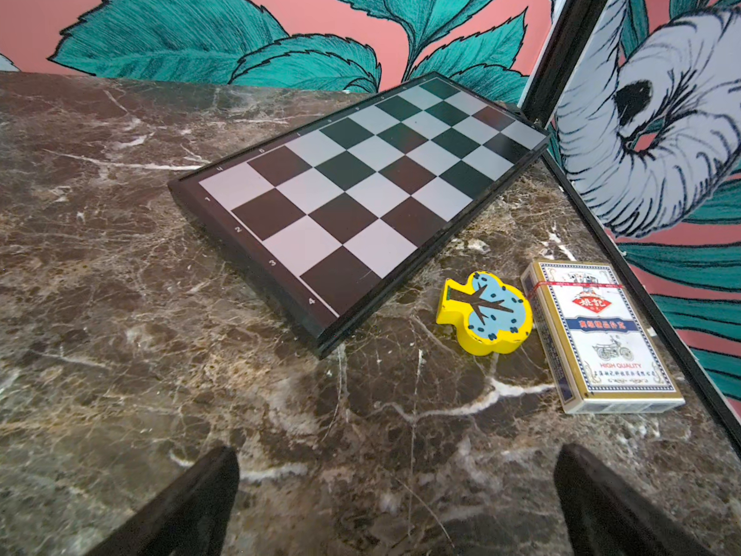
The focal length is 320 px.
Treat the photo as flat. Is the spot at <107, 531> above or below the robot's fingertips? below
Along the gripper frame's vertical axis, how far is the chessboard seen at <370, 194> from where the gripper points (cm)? 3.9 cm up
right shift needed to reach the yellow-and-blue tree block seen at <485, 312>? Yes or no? yes
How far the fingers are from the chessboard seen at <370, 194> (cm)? 16.0 cm
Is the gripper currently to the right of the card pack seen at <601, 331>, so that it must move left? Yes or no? no
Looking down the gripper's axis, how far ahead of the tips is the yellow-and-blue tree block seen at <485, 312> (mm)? 101 mm
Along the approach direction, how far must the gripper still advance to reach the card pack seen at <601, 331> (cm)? 9.6 cm
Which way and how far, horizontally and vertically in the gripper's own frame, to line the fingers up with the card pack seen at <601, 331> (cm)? 12.5 cm right, then 2.3 cm down
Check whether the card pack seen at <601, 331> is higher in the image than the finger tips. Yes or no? yes
